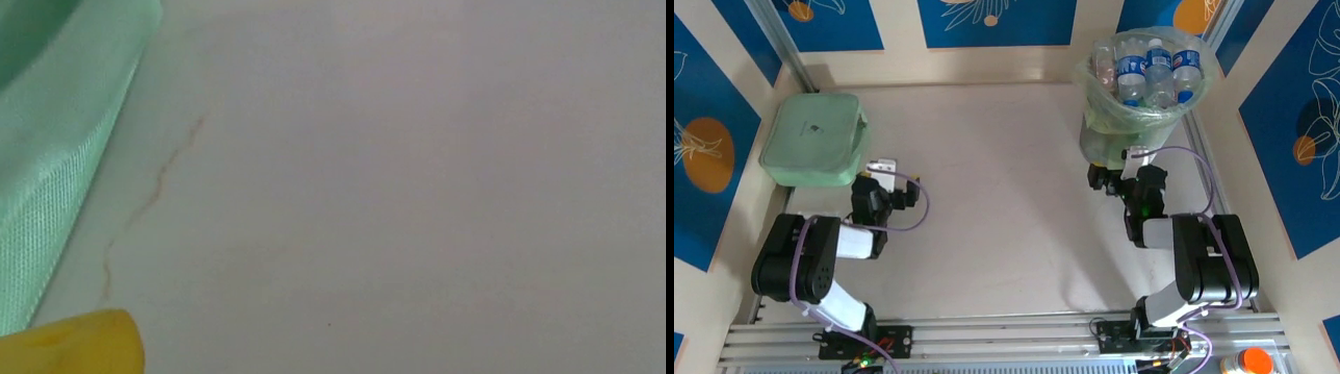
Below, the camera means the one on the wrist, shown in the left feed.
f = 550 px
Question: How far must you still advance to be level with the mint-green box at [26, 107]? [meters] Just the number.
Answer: 0.089

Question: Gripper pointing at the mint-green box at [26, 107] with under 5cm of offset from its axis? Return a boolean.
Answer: false

